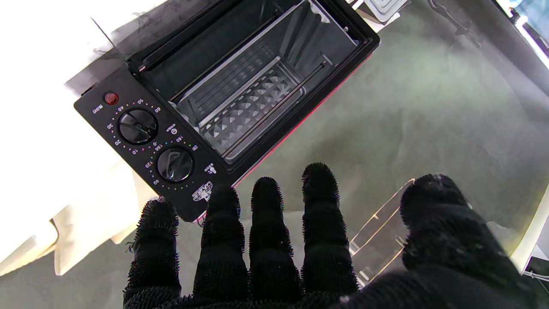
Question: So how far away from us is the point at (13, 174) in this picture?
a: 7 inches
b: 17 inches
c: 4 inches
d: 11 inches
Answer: d

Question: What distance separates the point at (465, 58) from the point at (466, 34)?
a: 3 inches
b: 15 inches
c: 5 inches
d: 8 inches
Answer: c

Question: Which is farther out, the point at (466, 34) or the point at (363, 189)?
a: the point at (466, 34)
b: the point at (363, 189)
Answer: a

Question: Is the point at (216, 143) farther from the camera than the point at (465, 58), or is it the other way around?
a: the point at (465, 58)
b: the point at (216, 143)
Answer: a

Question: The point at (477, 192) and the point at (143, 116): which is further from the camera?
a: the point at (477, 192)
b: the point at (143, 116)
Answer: a

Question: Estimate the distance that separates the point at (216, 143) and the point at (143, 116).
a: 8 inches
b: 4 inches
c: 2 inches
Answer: a

